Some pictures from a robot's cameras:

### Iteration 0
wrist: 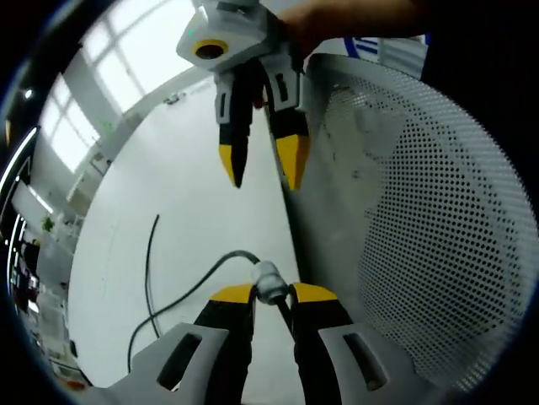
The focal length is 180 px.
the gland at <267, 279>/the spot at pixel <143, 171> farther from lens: the spot at pixel <143, 171>
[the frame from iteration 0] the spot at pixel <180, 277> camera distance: 28.4 cm

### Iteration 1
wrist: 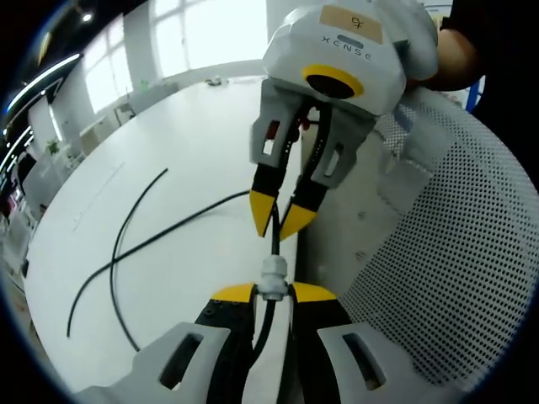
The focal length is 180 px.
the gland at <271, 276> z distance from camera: 11.4 cm
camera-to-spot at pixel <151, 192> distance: 32.3 cm
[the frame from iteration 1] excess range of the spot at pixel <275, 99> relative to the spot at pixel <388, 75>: 6.3 cm
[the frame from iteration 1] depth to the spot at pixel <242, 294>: 8.9 cm
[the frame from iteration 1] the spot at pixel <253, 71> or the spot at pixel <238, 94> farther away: the spot at pixel <253, 71>
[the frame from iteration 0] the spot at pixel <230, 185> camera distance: 37.6 cm
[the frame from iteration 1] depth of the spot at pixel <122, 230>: 25.3 cm
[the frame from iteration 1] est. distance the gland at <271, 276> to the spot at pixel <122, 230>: 32.3 cm
